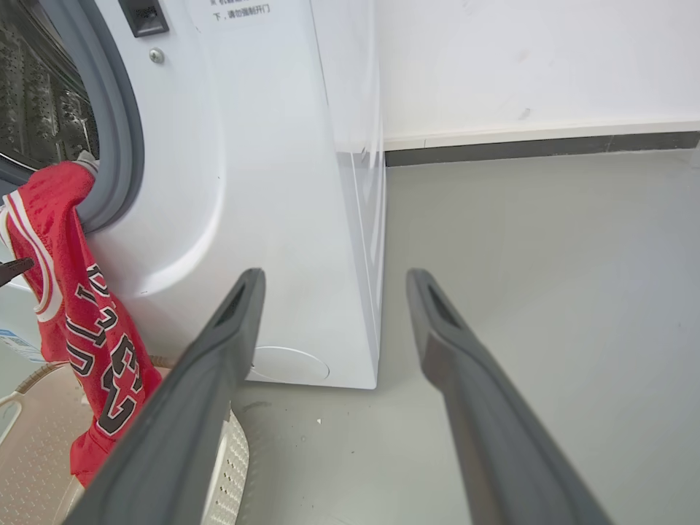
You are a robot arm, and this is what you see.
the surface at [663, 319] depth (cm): 54.0
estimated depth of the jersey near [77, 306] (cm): 32.5
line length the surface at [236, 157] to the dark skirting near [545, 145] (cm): 80.9
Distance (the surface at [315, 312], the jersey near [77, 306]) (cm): 22.9
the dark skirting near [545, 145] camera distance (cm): 82.7
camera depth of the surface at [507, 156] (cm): 86.1
